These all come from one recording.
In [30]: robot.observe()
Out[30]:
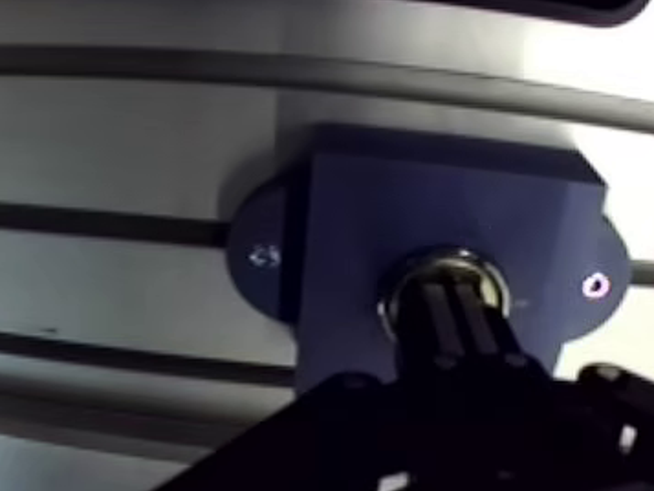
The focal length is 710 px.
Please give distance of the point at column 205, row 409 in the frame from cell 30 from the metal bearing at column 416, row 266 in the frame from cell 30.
About 10.3 centimeters apart.
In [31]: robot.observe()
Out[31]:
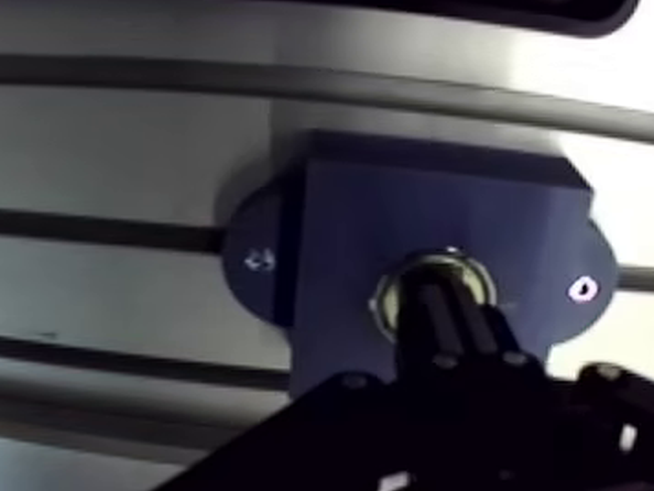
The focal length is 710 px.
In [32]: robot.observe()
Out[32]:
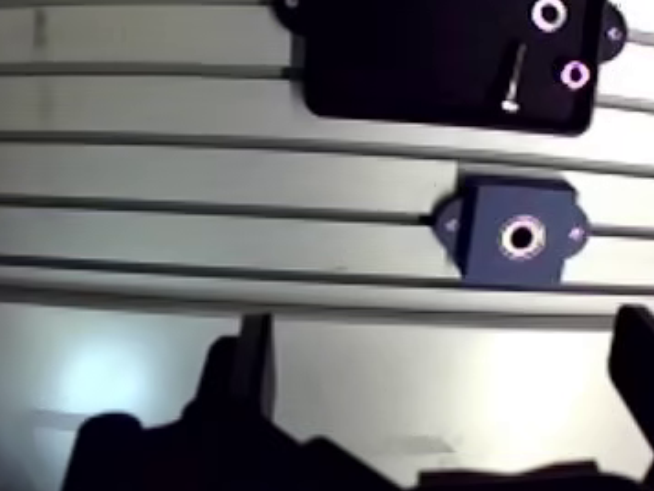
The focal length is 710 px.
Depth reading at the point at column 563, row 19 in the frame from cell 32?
The point at column 563, row 19 in the frame from cell 32 sits about 44.0 centimeters away.
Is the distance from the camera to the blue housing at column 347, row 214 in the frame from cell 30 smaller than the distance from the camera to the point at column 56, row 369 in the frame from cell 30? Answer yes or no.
Yes.
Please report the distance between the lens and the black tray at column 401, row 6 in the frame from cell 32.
It's roughly 43.8 centimeters from the lens.
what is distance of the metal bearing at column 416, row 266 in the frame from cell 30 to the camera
I'd estimate 17.5 centimeters.
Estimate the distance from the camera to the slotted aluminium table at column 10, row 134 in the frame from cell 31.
It's about 19.3 centimeters away.
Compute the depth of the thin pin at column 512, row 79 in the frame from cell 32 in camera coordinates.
Close to 44.8 centimeters.
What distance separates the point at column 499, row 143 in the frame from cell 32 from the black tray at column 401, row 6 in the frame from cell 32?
Around 12.0 centimeters, point to point.
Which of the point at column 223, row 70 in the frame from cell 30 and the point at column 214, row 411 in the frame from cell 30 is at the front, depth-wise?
The point at column 223, row 70 in the frame from cell 30 is nearer.
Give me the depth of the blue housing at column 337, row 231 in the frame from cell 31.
I'd estimate 18.0 centimeters.
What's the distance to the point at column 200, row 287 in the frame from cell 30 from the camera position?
21.1 centimeters, roughly.
